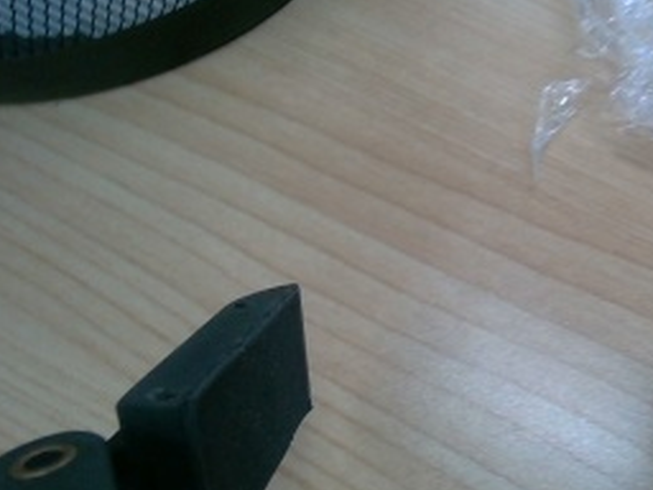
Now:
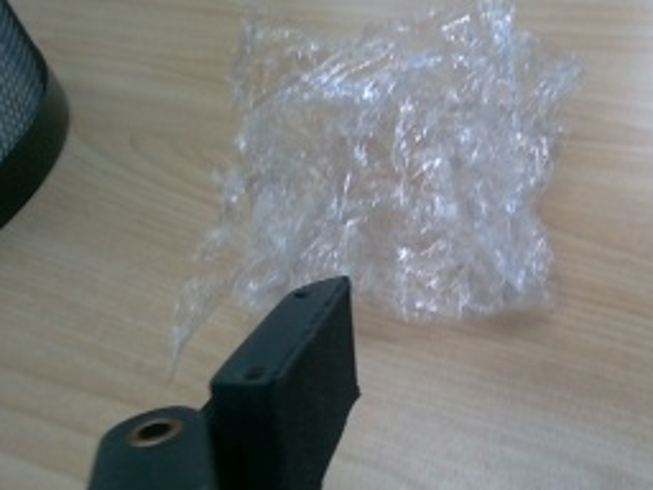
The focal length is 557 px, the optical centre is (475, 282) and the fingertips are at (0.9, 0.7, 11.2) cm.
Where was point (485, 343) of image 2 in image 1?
out of view
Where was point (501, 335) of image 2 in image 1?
out of view
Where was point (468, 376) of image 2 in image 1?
out of view
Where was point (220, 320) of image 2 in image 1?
[579, 133]
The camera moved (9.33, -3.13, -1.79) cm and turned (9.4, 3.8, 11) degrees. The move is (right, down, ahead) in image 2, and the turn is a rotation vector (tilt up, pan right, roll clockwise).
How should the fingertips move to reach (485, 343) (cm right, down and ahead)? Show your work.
Match in image 1: out of view, so can't triangulate
Depth ≈ 16.6 cm
Right of the camera = (x - centre x) · depth / focal length = (485 - 475) · 16.6 / 557 = 0.3 cm
Down from the camera = (y - centre y) · depth / focal length = (343 - 282) · 16.6 / 557 = 1.8 cm
From the fingertips = (right, down, depth) - fingertips = (0.3, 1.8, 16.6) - (0.9, 0.7, 11.2) = (-0.6, 1.1, 5.4) cm
Between the fingers? no
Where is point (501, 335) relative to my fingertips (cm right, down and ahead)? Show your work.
Match in image 1: out of view, so can't triangulate
Depth ≈ 16.7 cm
Right of the camera = (x - centre x) · depth / focal length = (501 - 475) · 16.7 / 557 = 0.8 cm
Down from the camera = (y - centre y) · depth / focal length = (335 - 282) · 16.7 / 557 = 1.6 cm
From the fingertips = (right, down, depth) - fingertips = (0.8, 1.6, 16.7) - (0.9, 0.7, 11.2) = (-0.1, 0.9, 5.5) cm
Between the fingers? no
